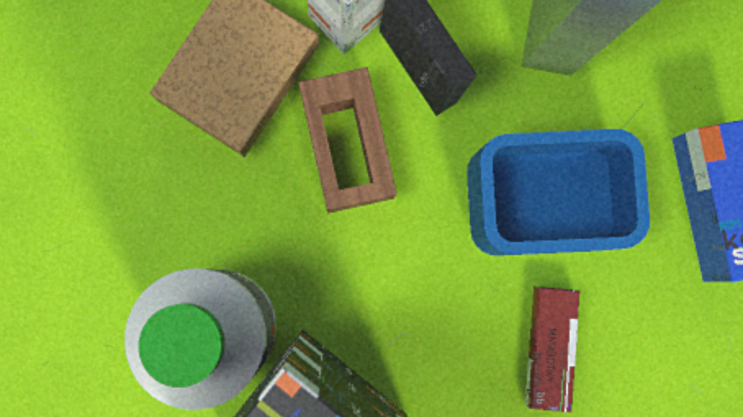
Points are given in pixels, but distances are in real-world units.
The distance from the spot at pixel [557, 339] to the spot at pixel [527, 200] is 68 millimetres.
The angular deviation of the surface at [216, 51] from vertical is 90 deg.
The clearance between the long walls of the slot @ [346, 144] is 17 millimetres.
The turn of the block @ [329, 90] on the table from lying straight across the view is 77 deg.
